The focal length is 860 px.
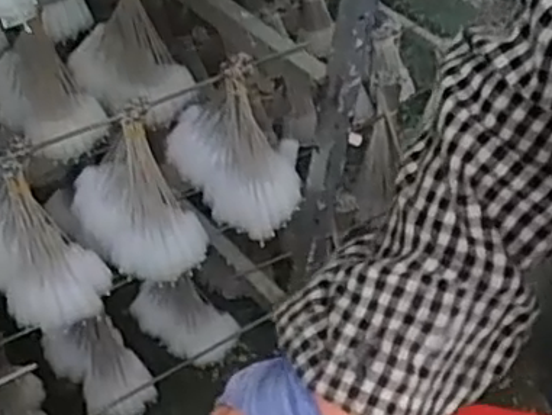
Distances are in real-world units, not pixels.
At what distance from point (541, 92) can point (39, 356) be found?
104.2cm

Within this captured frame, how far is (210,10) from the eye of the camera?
105.3 centimetres

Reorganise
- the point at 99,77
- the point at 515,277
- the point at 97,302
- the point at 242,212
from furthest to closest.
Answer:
the point at 99,77, the point at 242,212, the point at 97,302, the point at 515,277

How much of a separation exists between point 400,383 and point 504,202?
0.331 feet

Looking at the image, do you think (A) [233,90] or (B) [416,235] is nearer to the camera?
(B) [416,235]

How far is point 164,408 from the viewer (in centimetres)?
143.5

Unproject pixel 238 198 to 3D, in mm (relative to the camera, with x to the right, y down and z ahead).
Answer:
(-45, -11, 1031)

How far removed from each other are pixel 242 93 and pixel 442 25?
1.588 m

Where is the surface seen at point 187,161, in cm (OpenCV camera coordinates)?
(-11.2, -5.8, 108.3)

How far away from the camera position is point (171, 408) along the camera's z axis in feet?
4.714

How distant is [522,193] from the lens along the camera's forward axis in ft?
1.351

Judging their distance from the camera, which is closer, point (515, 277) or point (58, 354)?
point (515, 277)

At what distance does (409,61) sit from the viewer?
2.210 metres

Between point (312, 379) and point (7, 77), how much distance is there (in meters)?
0.785

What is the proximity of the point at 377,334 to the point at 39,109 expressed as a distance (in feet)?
2.463

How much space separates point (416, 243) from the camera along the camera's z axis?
428mm

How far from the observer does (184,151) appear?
108.1 centimetres

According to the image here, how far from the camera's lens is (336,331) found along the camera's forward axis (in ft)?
1.426

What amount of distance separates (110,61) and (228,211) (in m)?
0.297

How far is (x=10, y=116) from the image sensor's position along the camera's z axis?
1095 millimetres

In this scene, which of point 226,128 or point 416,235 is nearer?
point 416,235

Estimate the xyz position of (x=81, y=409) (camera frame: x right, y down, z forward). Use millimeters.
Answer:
(-305, 318, 1335)

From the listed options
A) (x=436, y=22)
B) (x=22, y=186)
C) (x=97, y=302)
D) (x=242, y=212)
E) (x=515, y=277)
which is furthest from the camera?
(x=436, y=22)
